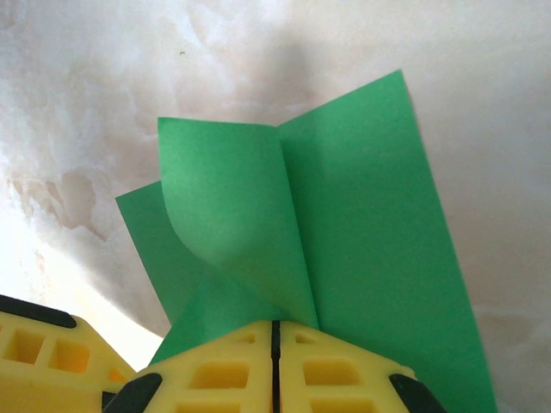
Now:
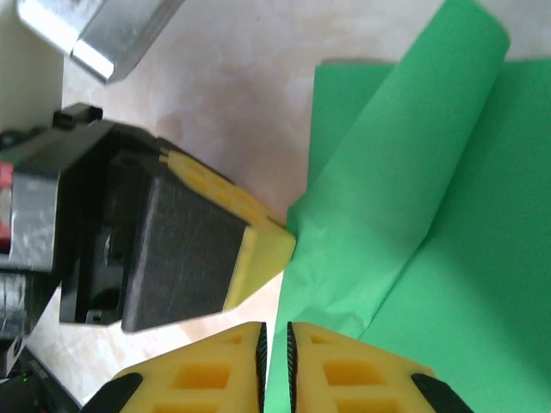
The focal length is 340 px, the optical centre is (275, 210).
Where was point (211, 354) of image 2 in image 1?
on the gripper
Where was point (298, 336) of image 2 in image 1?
on the gripper
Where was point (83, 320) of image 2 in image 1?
moved
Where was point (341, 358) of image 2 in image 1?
on the gripper
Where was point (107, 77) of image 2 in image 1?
moved
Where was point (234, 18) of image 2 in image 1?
[147, 49]
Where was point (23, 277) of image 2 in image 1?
out of view
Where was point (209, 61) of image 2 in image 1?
[119, 107]
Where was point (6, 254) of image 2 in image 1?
out of view
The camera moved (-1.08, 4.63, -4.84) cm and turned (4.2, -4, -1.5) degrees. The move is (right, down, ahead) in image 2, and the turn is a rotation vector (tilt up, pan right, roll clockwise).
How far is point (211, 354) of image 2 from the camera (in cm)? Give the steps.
Same point in image 1: it moves with the camera, so can't triangulate
Depth by eye ≈ 7.1 cm
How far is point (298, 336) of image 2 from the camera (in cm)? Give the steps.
Same point in image 1: it moves with the camera, so can't triangulate
Depth by eye ≈ 7.9 cm
